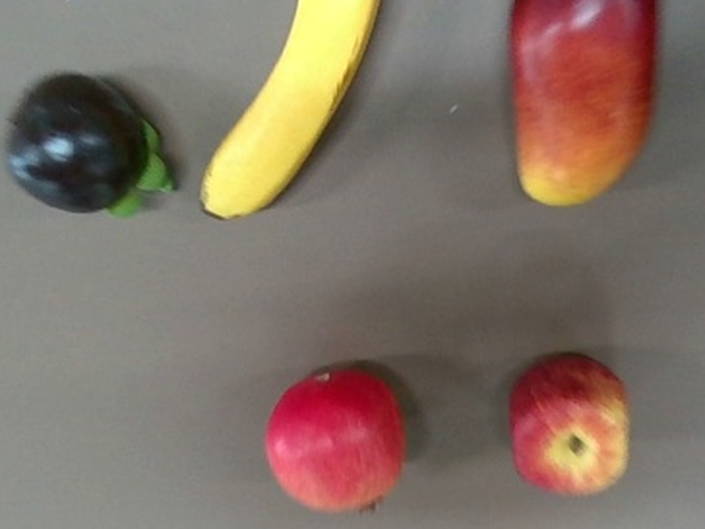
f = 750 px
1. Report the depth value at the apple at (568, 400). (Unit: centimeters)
38.6
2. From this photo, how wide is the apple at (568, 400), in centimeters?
6.1
